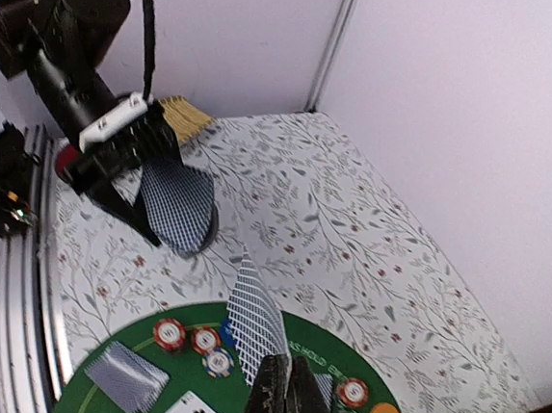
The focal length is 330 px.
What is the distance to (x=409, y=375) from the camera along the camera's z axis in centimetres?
43.8

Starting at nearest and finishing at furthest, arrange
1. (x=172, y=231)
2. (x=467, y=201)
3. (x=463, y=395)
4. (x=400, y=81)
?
(x=172, y=231), (x=463, y=395), (x=467, y=201), (x=400, y=81)

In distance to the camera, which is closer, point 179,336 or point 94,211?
point 179,336

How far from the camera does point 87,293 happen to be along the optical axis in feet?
1.358

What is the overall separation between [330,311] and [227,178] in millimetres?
319

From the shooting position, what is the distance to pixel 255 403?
0.067m

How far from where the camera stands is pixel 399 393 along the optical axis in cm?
41.6

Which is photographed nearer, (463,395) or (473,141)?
(463,395)

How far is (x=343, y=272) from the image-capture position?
1.800 ft

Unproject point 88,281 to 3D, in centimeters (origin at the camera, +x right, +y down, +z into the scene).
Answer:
(-27.9, 11.2, 42.6)

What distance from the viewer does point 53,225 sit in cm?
46.8

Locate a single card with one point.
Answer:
[257,320]

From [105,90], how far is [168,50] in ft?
1.589

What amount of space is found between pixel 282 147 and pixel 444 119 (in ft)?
1.191

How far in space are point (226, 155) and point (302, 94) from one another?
1.170 feet

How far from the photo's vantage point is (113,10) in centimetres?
18.5

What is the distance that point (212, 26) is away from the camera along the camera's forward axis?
646mm

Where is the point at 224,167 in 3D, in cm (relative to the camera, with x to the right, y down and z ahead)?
(-10.3, -8.0, 65.8)
